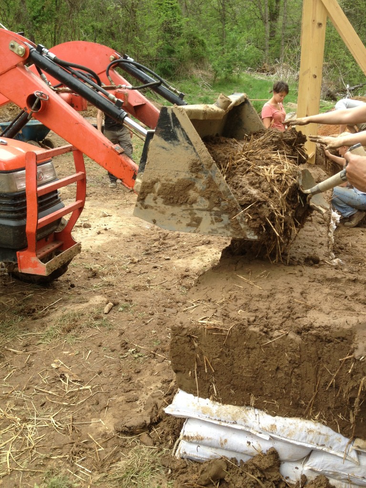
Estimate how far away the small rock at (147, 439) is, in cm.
277.9
